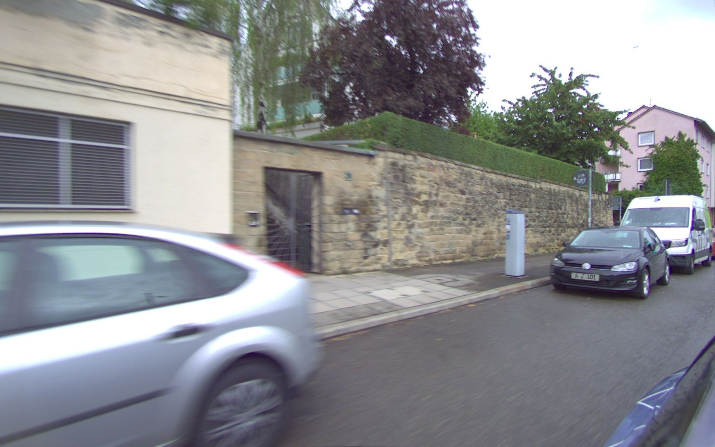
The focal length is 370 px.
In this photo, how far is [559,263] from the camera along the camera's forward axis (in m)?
8.23

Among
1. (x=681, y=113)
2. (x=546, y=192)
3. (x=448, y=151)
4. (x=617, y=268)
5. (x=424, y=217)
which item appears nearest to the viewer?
(x=617, y=268)

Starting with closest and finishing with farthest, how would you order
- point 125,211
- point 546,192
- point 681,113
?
point 125,211 < point 546,192 < point 681,113

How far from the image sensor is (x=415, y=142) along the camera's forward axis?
1114cm

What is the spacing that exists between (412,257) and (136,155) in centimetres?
703

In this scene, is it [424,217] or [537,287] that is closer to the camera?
[537,287]

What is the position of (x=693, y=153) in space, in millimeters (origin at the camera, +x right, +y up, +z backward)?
(35979, 6635, -38981)

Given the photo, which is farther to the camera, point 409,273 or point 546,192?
point 546,192

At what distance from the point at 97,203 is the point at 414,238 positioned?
7400 mm

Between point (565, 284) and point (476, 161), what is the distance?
617 cm

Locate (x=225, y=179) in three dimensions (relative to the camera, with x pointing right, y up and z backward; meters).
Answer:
(-2.38, 0.72, -6.91)

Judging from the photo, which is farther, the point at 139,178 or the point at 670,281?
the point at 670,281

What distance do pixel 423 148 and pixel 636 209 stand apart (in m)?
8.77

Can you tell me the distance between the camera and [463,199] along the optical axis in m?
12.1

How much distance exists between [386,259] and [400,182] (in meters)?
2.11

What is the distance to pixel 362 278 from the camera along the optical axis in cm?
838

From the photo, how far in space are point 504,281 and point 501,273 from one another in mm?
1208

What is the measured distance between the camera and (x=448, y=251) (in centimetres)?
1134

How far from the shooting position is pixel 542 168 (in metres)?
16.7

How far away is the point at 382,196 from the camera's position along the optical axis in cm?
974

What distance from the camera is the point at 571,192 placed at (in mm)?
18124

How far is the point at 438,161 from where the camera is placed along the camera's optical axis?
11433mm

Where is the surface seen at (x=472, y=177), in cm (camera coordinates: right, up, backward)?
(408, 136, -1265)
